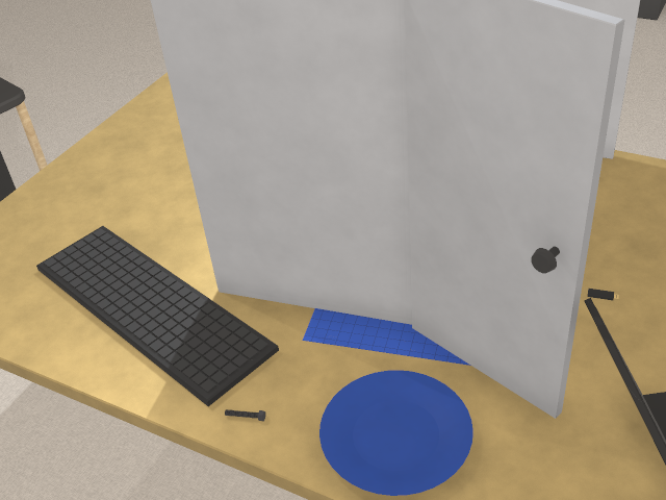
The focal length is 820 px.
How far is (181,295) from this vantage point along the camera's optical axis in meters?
1.236

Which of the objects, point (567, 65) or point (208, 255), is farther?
point (208, 255)

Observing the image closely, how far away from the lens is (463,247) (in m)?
0.987

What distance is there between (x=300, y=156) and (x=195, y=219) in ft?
1.378

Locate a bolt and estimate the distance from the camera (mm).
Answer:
(247,414), 1064 mm

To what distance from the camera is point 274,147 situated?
1.042m

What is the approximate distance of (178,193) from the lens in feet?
4.813

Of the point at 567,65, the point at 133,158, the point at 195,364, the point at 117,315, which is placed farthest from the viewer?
the point at 133,158

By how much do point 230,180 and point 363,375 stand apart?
0.318m

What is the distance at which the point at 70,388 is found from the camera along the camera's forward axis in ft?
3.730

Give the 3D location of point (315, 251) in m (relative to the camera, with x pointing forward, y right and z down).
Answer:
(1.139, -0.024, 0.002)

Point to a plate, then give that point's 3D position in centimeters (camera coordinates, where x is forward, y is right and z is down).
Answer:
(395, 432), at (102.9, 7.9, 22.9)

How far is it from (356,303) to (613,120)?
57.2 centimetres

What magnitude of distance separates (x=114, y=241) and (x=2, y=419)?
95.7cm

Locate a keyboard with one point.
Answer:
(159, 314)

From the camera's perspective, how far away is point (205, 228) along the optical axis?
3.864 ft

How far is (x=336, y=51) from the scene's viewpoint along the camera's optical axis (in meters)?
0.924

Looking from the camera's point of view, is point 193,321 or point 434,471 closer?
point 434,471

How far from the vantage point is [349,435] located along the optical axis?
3.376 feet

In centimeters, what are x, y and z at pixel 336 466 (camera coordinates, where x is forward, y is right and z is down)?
(98.6, 0.4, 26.0)
